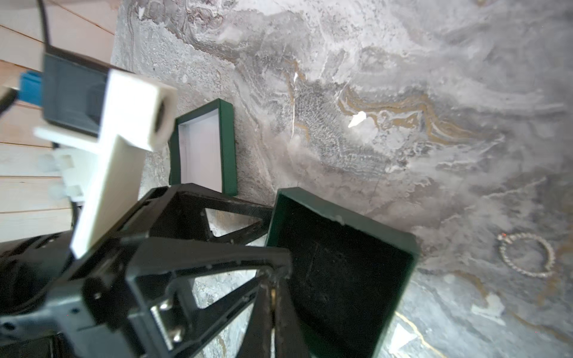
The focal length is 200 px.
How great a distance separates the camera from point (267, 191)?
0.179m

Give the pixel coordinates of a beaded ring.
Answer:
(525, 254)

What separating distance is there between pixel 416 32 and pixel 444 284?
13.8 centimetres

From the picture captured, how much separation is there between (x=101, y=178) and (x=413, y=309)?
0.589 ft

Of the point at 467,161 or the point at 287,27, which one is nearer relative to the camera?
the point at 467,161

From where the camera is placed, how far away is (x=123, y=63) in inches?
13.87

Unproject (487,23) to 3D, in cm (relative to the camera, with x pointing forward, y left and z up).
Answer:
(10.5, -11.2, 7.5)

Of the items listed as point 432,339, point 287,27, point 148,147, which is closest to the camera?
point 148,147

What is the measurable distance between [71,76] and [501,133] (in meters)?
0.199

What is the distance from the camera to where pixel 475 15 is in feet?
0.352

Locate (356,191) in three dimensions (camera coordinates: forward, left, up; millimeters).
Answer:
(138, -56, -9)

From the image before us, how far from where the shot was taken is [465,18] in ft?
0.359

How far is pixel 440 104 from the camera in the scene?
11.5 cm

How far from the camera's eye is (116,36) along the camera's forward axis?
37.0cm

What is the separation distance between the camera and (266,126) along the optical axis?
180 millimetres

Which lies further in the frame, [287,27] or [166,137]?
[287,27]

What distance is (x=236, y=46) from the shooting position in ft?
0.667

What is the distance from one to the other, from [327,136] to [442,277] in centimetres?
10.5
